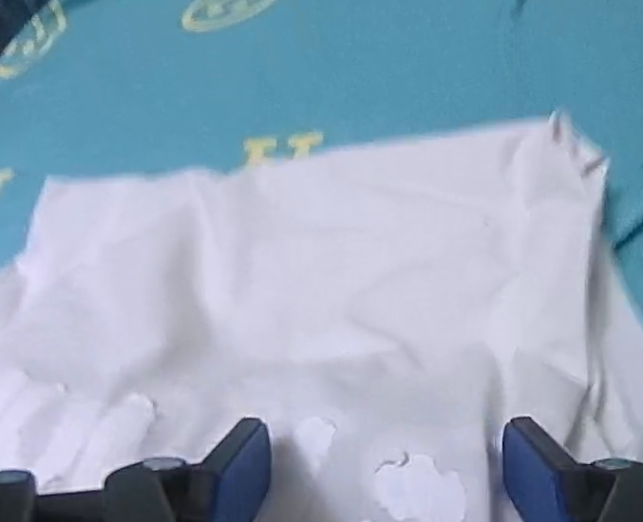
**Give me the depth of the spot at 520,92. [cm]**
It's 32.7 cm away.

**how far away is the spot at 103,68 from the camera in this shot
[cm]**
The spot at 103,68 sits about 49.5 cm away.

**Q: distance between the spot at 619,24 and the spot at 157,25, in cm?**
Around 33.5 cm.

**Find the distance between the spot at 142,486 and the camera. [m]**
About 0.092 m from the camera.

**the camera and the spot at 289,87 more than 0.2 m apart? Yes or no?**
Yes

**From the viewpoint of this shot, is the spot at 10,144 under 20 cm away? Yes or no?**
No

